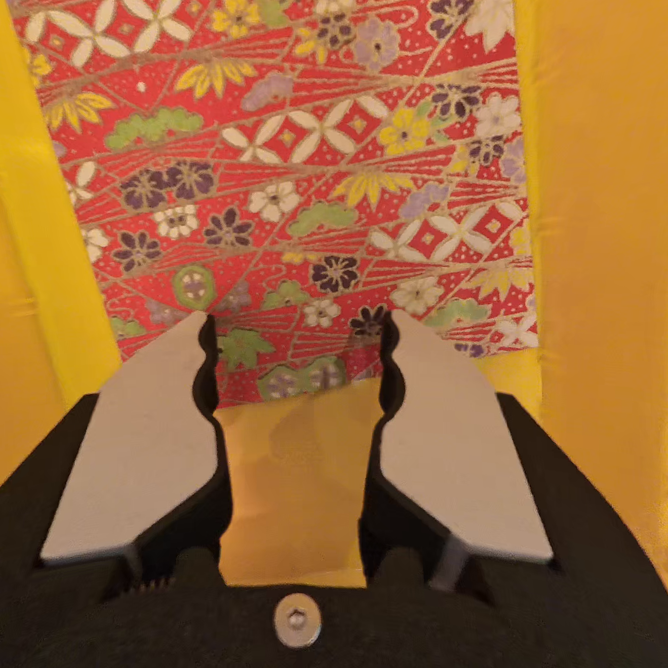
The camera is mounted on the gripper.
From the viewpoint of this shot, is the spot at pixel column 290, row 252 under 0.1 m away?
no
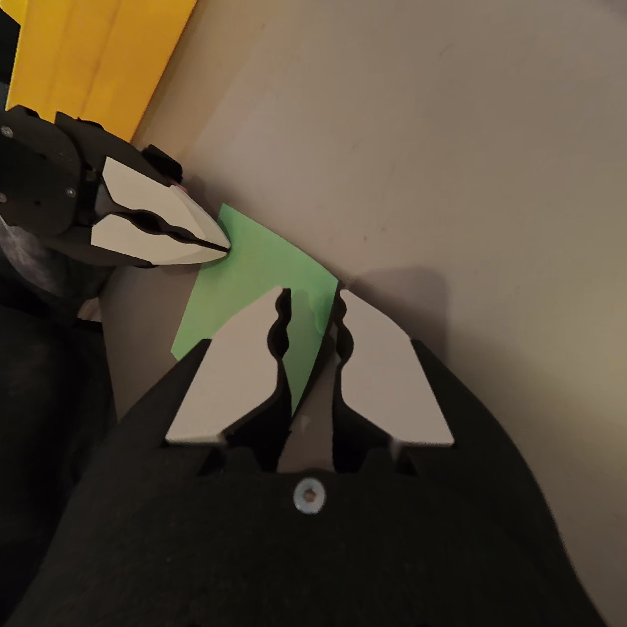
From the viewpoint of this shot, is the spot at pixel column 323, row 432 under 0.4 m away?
yes
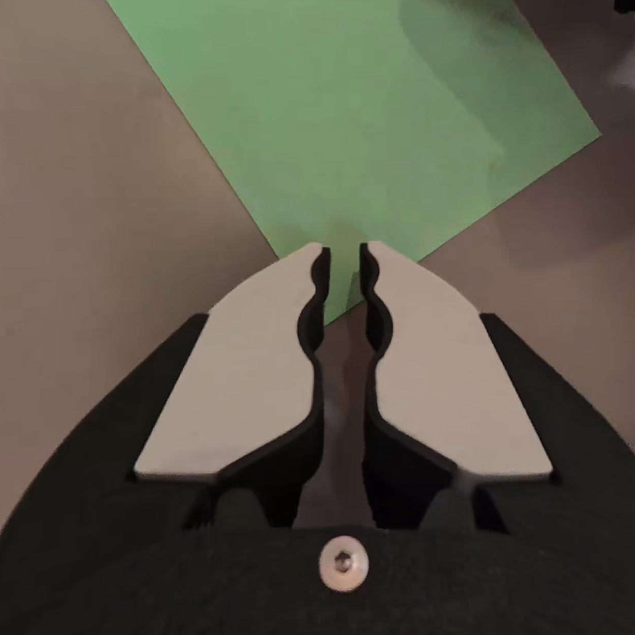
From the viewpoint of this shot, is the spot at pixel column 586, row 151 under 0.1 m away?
no
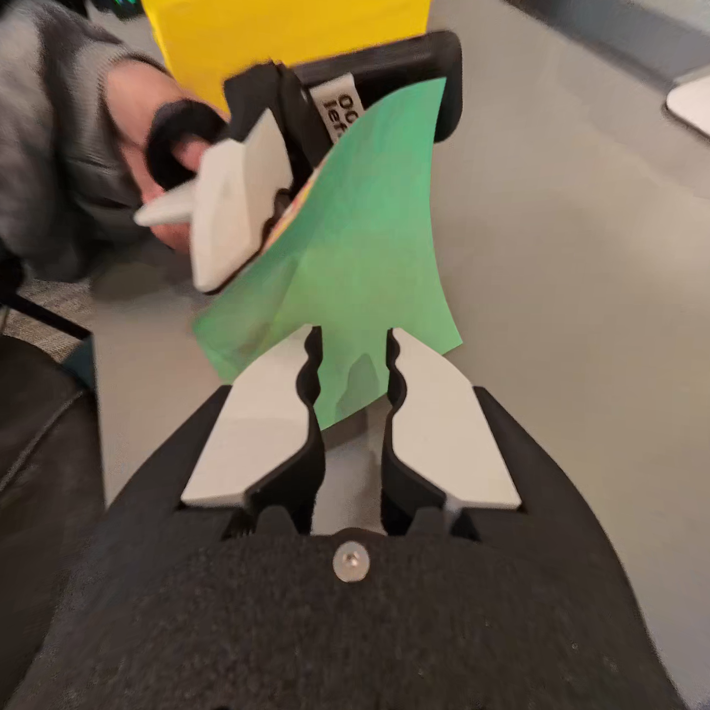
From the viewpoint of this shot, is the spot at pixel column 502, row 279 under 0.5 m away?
yes
